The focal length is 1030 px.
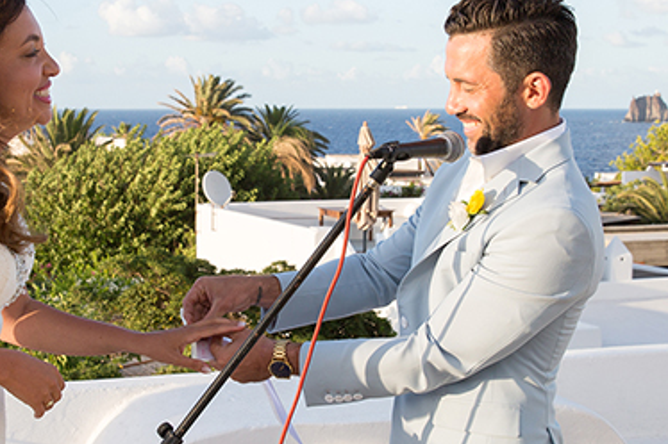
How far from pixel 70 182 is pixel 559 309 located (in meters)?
15.3

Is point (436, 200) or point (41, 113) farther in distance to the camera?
point (436, 200)

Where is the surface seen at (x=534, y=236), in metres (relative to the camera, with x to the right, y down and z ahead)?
(0.38, 0.03, 2.02)

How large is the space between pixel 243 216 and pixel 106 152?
4.99 m

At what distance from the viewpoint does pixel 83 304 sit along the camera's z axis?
7279mm

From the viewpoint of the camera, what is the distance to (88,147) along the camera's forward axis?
59.1 ft

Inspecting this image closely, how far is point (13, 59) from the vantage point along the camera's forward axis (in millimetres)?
1858

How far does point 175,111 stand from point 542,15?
35334mm

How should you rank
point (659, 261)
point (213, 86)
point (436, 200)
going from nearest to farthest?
point (436, 200)
point (659, 261)
point (213, 86)

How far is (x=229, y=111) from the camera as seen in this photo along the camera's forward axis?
35285 millimetres

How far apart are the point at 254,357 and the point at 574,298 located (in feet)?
2.16

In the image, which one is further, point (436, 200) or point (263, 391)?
point (263, 391)

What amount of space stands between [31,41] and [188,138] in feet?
82.7

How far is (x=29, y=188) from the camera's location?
1770 cm

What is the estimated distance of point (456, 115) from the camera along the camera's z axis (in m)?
2.17

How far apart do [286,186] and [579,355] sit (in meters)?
21.7

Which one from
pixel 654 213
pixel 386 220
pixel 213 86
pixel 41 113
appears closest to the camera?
pixel 41 113

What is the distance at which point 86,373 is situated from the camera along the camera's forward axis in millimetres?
6332

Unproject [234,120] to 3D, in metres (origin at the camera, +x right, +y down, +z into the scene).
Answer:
(-3.38, -3.47, 35.02)

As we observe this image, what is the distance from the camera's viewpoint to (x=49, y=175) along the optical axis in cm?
1710

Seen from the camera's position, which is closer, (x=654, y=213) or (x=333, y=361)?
(x=333, y=361)

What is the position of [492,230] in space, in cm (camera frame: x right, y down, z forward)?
(32, 2, 210)

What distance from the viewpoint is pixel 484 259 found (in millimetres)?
2077
